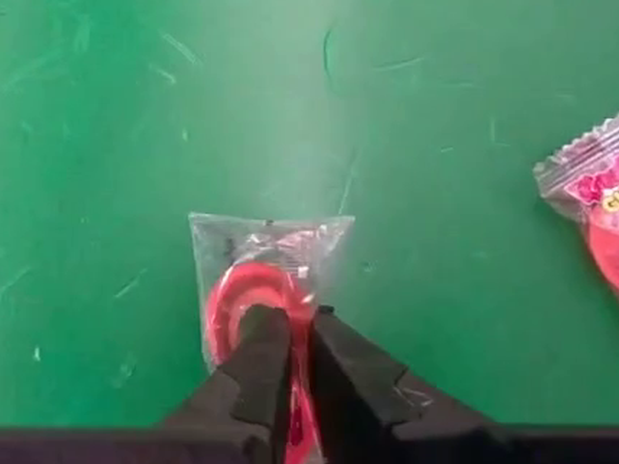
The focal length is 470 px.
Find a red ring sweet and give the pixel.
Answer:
(259, 294)

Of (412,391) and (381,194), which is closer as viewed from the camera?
(412,391)

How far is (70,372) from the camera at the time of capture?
0.106 m

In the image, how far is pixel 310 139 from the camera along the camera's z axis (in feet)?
0.401

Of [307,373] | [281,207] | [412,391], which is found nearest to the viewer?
[412,391]

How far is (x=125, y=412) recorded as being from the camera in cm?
10.7

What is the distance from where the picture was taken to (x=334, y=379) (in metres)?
0.078

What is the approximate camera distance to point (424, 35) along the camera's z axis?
13.1cm

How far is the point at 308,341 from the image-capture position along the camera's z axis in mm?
97

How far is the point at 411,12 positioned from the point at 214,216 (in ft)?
0.250

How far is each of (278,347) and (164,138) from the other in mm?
64

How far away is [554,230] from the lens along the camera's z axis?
130 millimetres

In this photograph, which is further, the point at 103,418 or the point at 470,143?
the point at 470,143

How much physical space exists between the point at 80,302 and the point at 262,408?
0.068 meters

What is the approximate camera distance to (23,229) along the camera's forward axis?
0.107 m

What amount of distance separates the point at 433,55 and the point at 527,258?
5.9cm

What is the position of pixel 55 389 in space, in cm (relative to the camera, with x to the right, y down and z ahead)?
(-6.1, 3.8, 10.5)

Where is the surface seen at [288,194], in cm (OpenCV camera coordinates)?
(-0.6, -0.9, 12.0)
